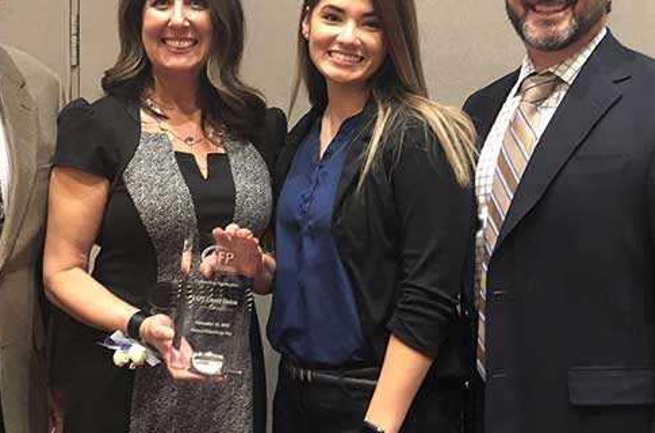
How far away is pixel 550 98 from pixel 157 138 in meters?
0.78

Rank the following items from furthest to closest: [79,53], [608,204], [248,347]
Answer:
[79,53]
[248,347]
[608,204]

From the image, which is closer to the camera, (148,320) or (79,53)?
(148,320)

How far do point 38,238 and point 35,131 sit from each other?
23 cm

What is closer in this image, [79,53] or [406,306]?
[406,306]

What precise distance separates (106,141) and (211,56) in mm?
303

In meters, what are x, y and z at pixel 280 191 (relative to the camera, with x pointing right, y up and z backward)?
(-0.10, 0.05, -2.07)

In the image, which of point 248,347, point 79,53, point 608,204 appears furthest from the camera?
point 79,53

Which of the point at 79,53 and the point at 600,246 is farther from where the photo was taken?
the point at 79,53

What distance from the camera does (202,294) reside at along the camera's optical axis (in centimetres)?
188

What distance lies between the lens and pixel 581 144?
177 cm

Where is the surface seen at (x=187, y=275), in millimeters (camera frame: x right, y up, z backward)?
(-267, -112, -1853)

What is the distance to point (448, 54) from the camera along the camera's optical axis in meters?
2.43

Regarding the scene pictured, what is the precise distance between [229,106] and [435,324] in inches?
26.1

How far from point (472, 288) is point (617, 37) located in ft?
2.43

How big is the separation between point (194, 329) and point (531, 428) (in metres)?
0.65

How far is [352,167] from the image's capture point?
1.92m

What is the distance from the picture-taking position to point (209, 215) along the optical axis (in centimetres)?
199

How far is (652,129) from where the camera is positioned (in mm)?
1707

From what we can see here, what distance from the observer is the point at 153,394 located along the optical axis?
1.98m

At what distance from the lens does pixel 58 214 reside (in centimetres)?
195

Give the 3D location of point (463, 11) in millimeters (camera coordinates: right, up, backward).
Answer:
(327, 496, -2401)

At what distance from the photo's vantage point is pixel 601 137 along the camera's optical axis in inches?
69.1
